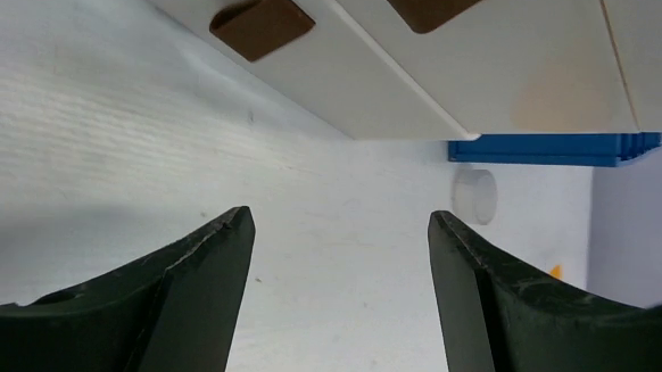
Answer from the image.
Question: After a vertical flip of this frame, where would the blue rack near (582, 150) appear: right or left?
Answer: Right

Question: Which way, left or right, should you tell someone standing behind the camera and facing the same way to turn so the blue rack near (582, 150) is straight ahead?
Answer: Right

